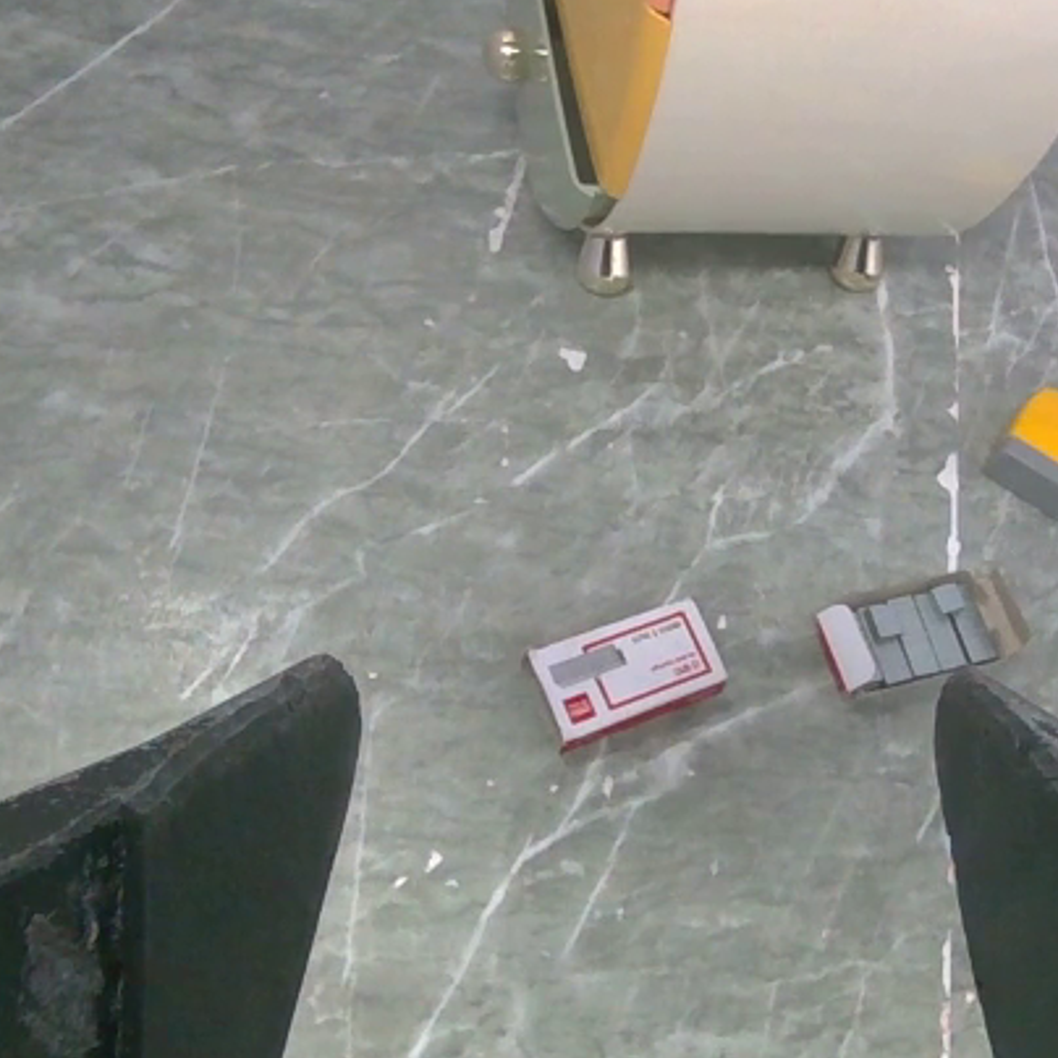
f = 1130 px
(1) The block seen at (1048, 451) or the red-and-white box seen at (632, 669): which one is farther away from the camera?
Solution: the block
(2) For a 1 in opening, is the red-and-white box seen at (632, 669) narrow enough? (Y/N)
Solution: N
